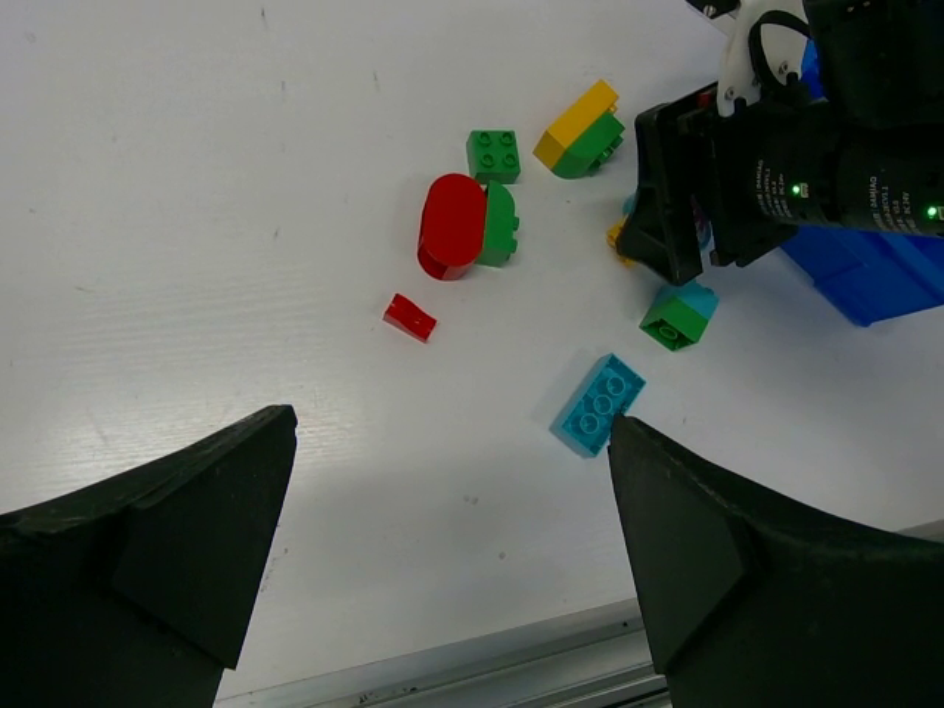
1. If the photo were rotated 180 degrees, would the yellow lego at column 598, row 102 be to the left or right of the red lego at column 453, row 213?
left
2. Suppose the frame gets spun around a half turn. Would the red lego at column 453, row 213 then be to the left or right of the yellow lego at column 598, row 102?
right
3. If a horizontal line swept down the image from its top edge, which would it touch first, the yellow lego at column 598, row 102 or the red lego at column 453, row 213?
the yellow lego
